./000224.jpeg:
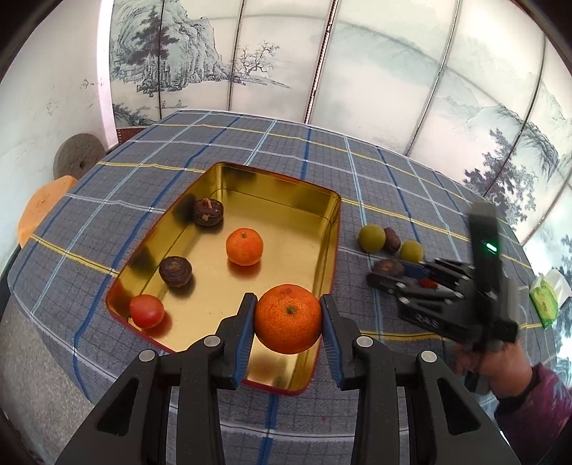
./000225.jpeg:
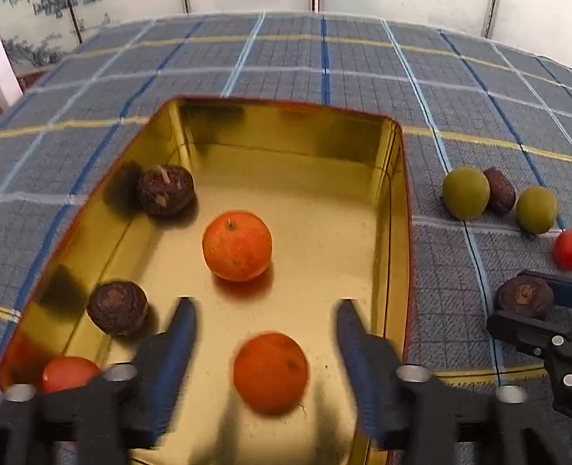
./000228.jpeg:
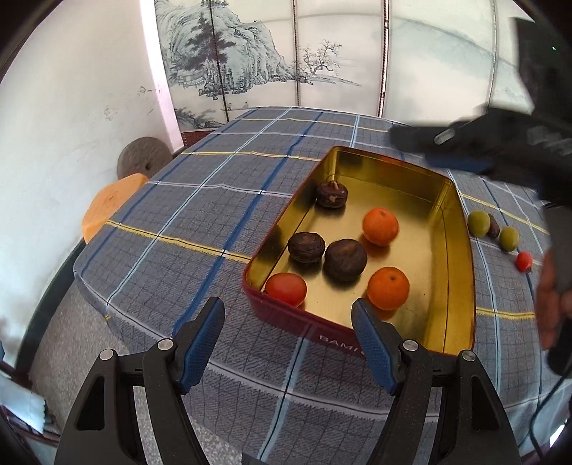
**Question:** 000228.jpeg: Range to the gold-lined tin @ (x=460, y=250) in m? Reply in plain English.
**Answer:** The z-distance from the camera to the gold-lined tin @ (x=460, y=250) is 0.168 m.

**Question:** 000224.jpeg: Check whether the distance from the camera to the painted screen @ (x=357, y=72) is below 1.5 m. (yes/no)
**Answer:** yes

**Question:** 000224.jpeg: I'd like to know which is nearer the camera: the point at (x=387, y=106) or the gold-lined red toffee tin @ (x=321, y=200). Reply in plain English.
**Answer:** In the comparison between the point at (x=387, y=106) and the gold-lined red toffee tin @ (x=321, y=200), the closer to the camera is the gold-lined red toffee tin @ (x=321, y=200).

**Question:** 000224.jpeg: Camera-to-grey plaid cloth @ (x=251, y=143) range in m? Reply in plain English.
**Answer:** The camera's distance to the grey plaid cloth @ (x=251, y=143) comes out to 0.438 m.

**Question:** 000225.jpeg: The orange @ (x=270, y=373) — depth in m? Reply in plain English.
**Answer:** The distance between the lens and the orange @ (x=270, y=373) is 0.142 m.

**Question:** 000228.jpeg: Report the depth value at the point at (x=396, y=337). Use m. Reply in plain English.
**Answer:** The point at (x=396, y=337) appears at a camera distance of 0.075 m.

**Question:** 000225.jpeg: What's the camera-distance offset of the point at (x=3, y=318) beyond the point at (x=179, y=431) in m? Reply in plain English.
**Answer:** Depth-wise, the point at (x=3, y=318) exceeds the point at (x=179, y=431) by 0.029 m.

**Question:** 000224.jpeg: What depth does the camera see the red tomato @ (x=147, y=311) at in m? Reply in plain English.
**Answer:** In camera coordinates, the red tomato @ (x=147, y=311) has a depth of 0.154 m.

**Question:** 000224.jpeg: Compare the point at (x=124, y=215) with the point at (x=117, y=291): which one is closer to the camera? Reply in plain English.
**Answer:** Of the point at (x=124, y=215) and the point at (x=117, y=291), the shallower in depth is the point at (x=117, y=291).

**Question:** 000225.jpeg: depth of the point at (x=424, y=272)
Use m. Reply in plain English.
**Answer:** Looking through the camera, the point at (x=424, y=272) is about 0.206 m away.

